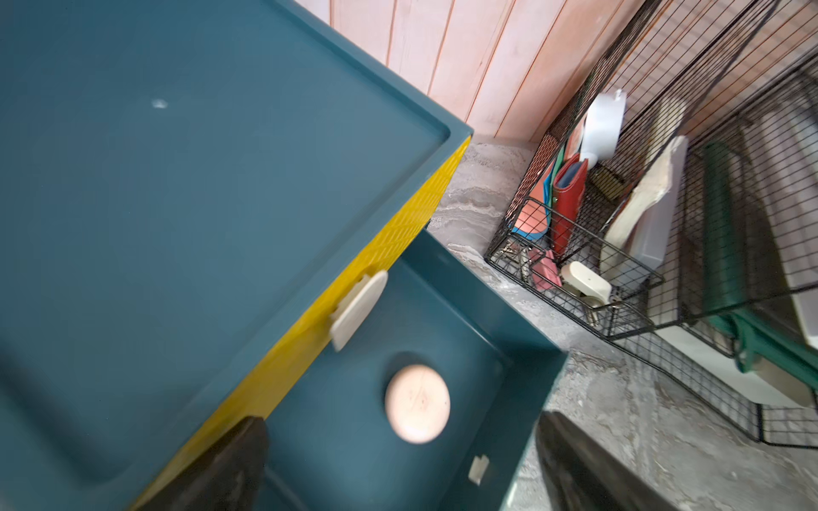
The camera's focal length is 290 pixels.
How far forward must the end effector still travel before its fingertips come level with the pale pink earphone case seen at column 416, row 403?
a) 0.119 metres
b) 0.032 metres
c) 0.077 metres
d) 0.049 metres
c)
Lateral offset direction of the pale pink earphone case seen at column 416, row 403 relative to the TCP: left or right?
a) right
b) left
a)
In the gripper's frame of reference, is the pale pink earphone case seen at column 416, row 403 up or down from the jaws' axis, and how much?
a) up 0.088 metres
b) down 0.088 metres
b)
